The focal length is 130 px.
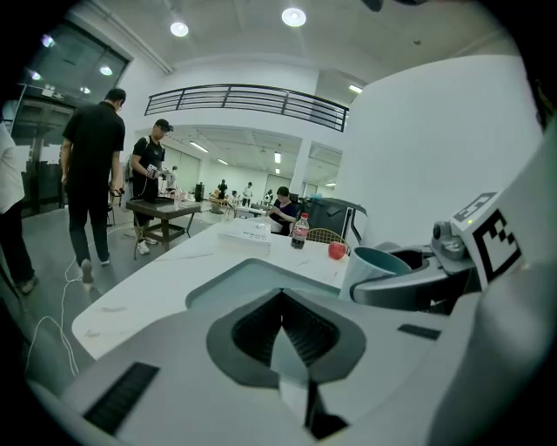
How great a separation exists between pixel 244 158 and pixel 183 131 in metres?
2.317

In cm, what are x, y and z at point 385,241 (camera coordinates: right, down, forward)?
(115.6, 19.2, 119.2)

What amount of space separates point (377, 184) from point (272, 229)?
1.551m

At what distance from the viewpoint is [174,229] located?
1344 millimetres

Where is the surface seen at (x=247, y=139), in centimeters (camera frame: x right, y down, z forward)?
(-94.6, -258.6, 357.6)

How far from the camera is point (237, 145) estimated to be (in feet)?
13.715

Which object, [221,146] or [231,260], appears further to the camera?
[221,146]

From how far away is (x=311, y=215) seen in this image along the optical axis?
1.489 metres

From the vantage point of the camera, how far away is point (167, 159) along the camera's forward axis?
12.918ft

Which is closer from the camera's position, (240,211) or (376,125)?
(376,125)

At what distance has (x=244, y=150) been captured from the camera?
14.502 ft

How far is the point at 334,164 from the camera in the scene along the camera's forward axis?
3.889 m

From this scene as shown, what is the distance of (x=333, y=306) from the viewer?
0.228ft

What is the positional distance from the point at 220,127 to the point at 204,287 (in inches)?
146.79

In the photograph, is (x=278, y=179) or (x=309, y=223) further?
(x=278, y=179)

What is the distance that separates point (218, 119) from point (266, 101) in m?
1.271

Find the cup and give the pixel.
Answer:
(376, 264)

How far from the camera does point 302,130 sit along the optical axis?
2537mm
